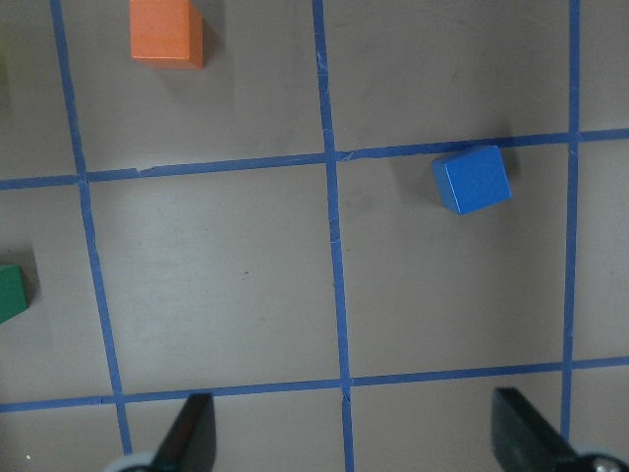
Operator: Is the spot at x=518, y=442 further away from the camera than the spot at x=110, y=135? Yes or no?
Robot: no
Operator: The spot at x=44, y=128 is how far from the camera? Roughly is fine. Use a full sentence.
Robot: The distance between the lens and the spot at x=44, y=128 is 443mm.
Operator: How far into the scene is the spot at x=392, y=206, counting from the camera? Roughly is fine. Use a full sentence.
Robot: The z-distance from the camera to the spot at x=392, y=206 is 458mm.
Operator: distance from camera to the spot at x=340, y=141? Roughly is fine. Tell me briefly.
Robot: The spot at x=340, y=141 lies at roughly 447mm from the camera.
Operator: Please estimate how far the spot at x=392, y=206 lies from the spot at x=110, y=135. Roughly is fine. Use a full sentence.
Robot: A straight line from the spot at x=392, y=206 to the spot at x=110, y=135 would be 287mm long.
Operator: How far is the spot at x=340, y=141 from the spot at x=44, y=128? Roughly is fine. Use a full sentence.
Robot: The direct distance between the spot at x=340, y=141 and the spot at x=44, y=128 works out to 290mm.
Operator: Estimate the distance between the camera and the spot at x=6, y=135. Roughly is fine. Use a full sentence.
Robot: In this image, the depth of the spot at x=6, y=135 is roughly 444mm.
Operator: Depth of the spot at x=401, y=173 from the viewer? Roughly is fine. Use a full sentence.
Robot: From the look of it, the spot at x=401, y=173 is 452mm from the camera.
